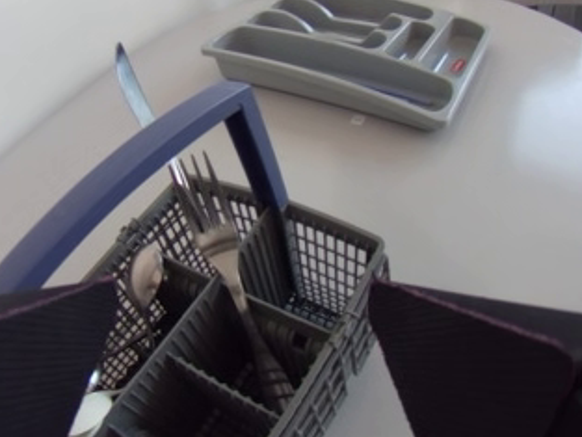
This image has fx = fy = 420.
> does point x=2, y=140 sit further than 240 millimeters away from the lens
yes
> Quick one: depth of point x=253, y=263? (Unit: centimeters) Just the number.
25.2
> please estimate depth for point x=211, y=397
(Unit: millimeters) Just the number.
241
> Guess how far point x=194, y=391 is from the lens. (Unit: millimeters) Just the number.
239
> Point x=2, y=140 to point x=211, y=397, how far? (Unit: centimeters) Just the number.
58.4
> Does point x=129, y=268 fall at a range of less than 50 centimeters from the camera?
yes
